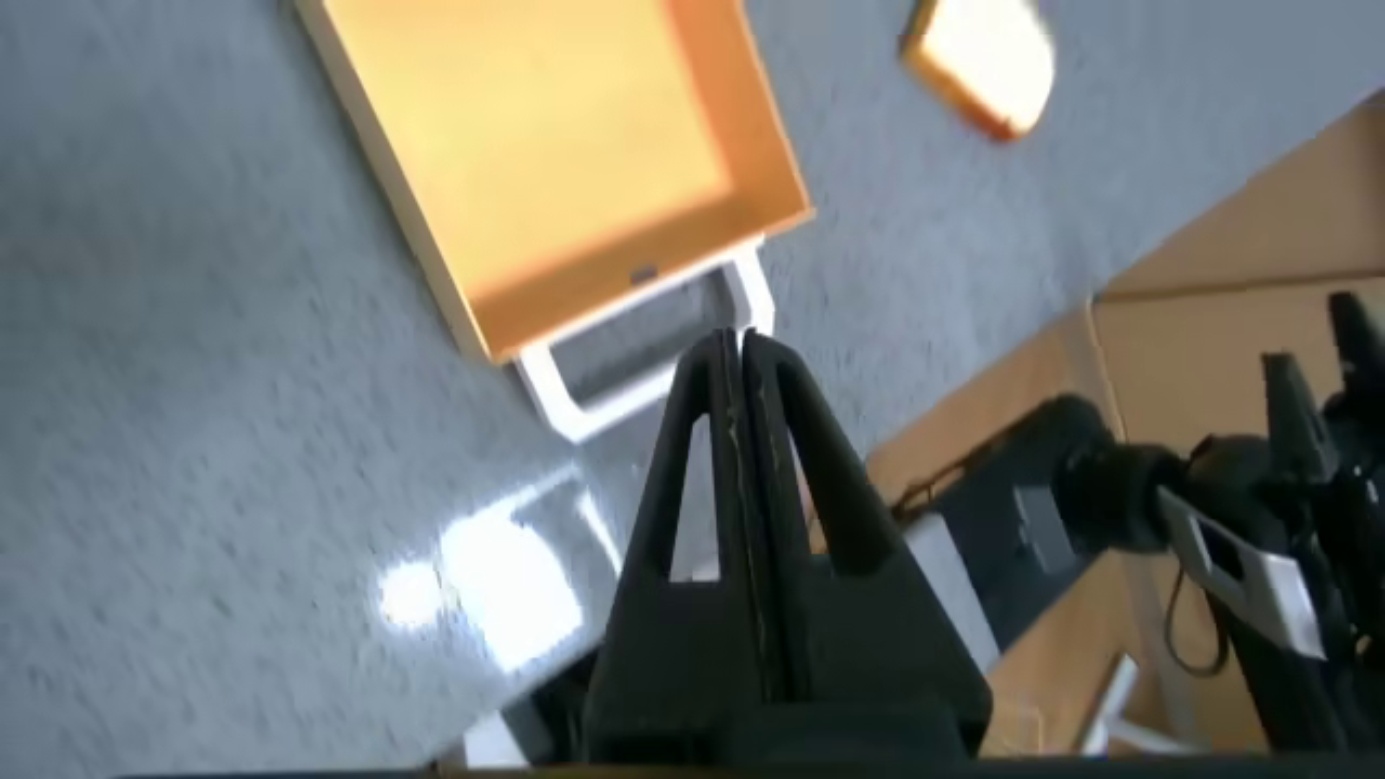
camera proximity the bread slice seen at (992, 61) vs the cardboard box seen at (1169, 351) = bread slice
